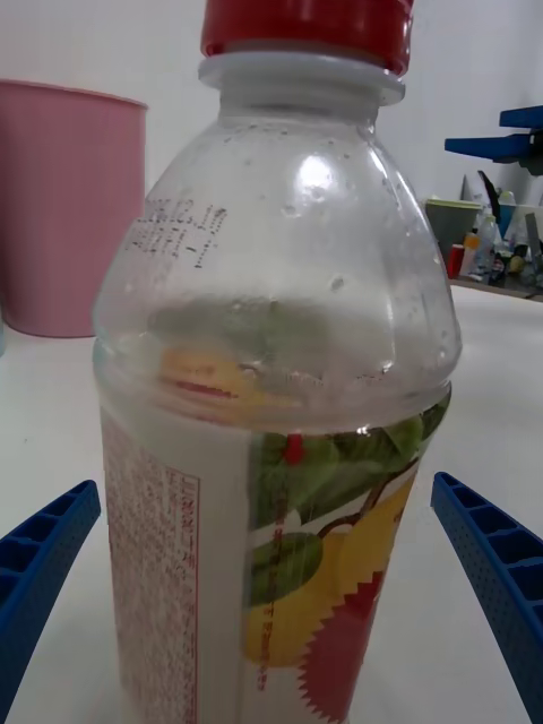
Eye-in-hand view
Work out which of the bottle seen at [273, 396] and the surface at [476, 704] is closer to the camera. The bottle seen at [273, 396]
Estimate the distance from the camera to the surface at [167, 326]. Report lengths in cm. Approximately 6.4 cm
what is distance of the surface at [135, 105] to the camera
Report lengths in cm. Approximately 41.4 cm
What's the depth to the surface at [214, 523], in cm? Approximately 6.7 cm
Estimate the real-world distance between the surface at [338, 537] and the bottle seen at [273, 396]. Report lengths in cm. Approximately 2.7 cm
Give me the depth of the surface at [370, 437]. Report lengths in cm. Approximately 6.1 cm
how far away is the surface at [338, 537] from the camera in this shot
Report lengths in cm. Approximately 6.9 cm
